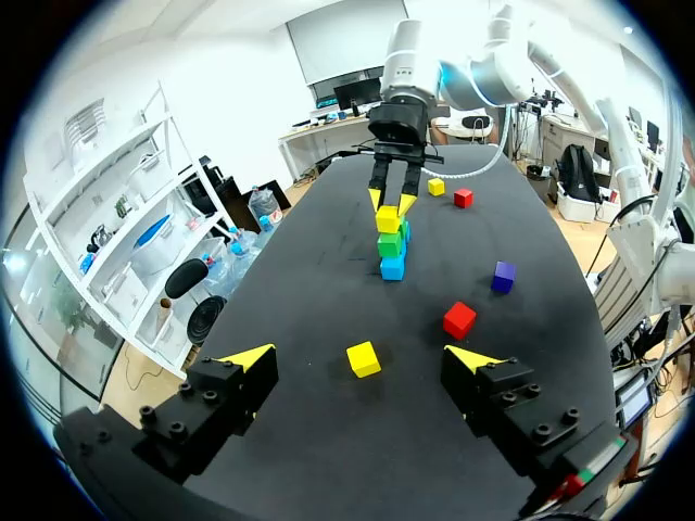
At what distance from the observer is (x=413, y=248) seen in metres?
0.404

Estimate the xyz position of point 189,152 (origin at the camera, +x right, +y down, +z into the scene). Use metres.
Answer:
(-1.170, -0.784, 1.119)

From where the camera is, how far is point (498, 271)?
10.97 inches

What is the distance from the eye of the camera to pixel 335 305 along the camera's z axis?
35.6cm

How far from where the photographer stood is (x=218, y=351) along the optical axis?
0.338 m

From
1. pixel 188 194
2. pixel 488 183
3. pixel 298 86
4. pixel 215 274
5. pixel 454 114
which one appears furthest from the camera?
pixel 298 86

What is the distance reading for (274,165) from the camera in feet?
8.682

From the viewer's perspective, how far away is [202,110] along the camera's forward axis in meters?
1.529

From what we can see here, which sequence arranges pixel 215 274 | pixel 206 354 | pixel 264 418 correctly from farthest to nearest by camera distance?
pixel 215 274, pixel 206 354, pixel 264 418

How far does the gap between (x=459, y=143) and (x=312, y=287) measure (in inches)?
98.59

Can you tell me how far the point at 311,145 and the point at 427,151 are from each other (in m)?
3.053

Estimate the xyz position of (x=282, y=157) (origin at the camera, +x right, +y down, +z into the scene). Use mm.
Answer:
(-1027, -1469, 2757)

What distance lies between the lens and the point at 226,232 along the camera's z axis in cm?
166.8

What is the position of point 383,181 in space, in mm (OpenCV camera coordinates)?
(40, -131, 340)

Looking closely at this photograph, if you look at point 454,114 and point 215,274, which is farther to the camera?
point 454,114

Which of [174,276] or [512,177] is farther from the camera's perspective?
[174,276]

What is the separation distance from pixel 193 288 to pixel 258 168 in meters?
1.877

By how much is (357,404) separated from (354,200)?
1.601 ft

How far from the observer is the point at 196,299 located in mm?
1119

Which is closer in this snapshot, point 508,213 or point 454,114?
point 508,213

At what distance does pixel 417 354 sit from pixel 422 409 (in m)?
0.073

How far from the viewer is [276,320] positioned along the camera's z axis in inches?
14.24

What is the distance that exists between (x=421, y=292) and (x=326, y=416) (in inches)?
8.60
